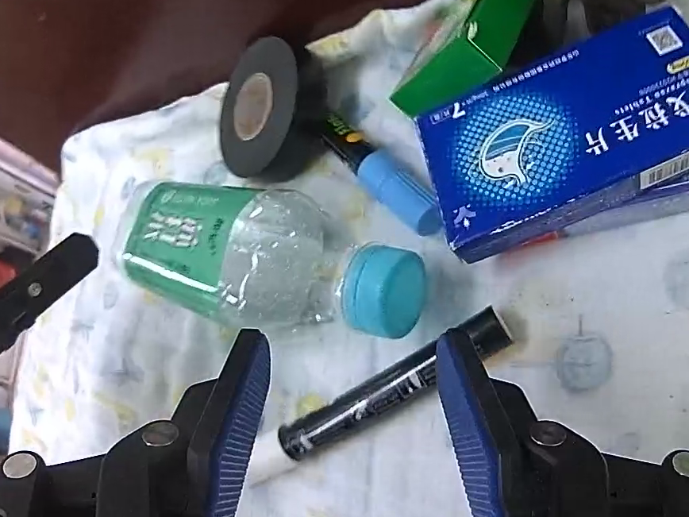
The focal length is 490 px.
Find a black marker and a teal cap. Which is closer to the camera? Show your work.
Black marker: pixel (275, 451), depth ≈ 16.9 cm
Teal cap: pixel (386, 283), depth ≈ 14.7 cm
Depths: 14.7 < 16.9
Closer: teal cap
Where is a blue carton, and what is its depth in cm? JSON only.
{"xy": [628, 107], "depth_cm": 13.0}
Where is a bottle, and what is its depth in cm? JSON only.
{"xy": [244, 258], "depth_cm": 16.9}
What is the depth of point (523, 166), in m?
0.142
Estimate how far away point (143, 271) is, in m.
0.201
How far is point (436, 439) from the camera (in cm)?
15.6
